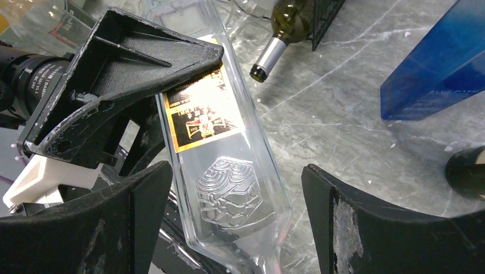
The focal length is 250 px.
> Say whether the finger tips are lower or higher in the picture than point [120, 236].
higher
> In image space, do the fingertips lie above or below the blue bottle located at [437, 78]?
below
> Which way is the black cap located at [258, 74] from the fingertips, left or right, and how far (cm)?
right 2
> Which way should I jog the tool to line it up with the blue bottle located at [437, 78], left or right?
right
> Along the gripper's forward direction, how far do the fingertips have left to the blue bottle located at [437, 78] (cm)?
11
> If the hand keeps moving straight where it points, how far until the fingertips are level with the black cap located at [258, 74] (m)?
0.24
